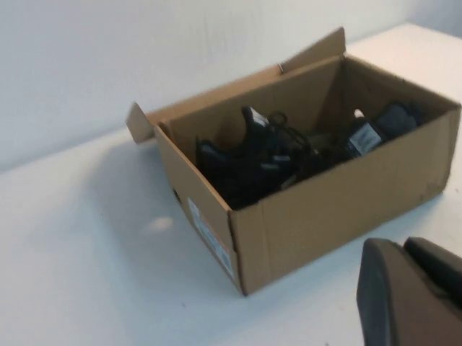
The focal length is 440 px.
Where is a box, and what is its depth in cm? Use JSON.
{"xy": [346, 195], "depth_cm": 48.7}
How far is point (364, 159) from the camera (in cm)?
46.9
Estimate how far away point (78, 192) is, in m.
0.701
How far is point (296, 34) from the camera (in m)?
0.927
